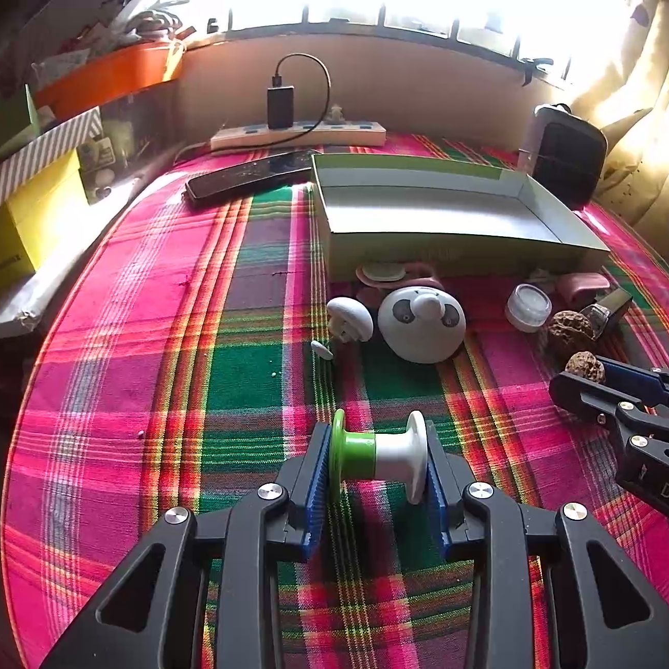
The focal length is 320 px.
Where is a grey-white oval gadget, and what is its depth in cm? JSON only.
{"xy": [423, 323], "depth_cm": 15.0}
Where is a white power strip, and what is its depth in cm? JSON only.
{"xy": [348, 133], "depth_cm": 37.0}
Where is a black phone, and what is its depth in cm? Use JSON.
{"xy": [291, 168], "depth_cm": 27.8}
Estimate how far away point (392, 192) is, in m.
0.272
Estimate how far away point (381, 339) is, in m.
0.164
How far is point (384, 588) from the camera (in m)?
0.091
